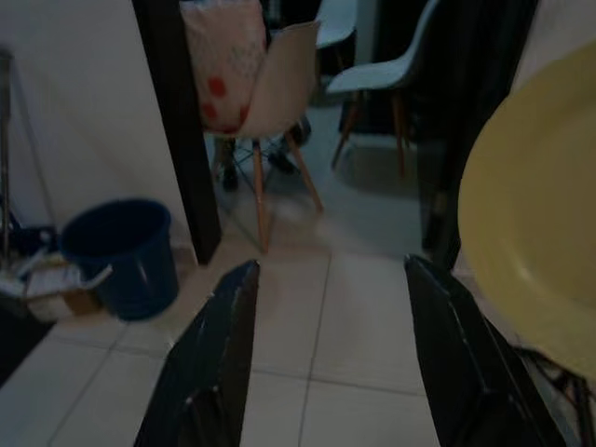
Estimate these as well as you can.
(1) What's the range from the camera to the spot at pixel (32,277)?
Solution: About 106.4 centimetres.
(2) Need to know the nearer one: the spot at pixel (219,401) or the spot at pixel (292,61).
Solution: The spot at pixel (219,401).
(3) Please report the distance between the lens and the spot at pixel (179,33).
Solution: About 97.0 centimetres.
(4) How far back from the lens is the spot at pixel (161,293)?
Solution: About 108.1 centimetres.
(5) Can you tell how far the spot at pixel (303,55) is from the camera?
Solution: About 109.5 centimetres.
